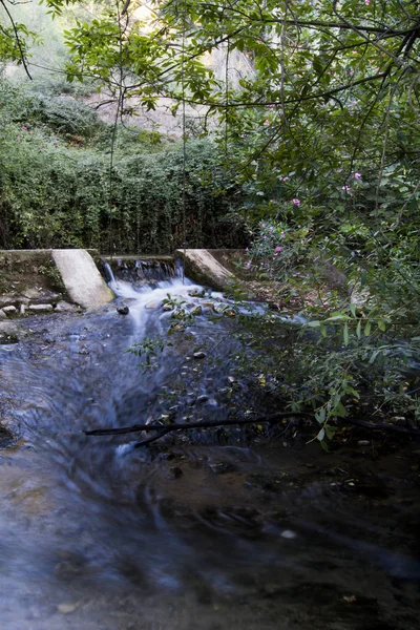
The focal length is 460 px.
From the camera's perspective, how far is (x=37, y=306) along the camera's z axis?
6.53 m

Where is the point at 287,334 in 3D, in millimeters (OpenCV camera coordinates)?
(643, 162, 3805)

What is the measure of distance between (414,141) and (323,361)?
140 cm

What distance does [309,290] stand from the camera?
3.79 meters

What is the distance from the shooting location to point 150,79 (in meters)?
3.17

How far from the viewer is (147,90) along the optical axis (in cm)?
325

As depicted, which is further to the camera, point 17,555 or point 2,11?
point 2,11

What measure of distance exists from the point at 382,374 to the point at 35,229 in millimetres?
7439

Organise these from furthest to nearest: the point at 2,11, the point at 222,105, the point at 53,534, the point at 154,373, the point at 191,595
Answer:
1. the point at 2,11
2. the point at 154,373
3. the point at 222,105
4. the point at 53,534
5. the point at 191,595

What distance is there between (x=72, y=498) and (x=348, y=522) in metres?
1.69

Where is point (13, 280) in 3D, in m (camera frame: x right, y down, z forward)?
(-2.98, -0.52, 6.92)

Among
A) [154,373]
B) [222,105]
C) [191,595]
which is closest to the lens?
[191,595]

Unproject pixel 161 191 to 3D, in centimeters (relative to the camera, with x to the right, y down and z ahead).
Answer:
(-109, -276, 1020)

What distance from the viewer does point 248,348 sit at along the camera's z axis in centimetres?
449

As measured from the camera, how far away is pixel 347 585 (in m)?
2.08

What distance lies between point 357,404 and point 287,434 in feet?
2.40

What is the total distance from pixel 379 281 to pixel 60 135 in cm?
1334

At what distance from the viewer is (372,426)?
3244mm

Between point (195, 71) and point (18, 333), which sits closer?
point (195, 71)

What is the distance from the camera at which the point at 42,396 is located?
166 inches

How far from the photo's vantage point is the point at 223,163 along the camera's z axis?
3.37m

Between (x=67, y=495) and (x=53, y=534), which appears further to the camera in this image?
(x=67, y=495)

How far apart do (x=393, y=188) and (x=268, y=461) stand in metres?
2.12
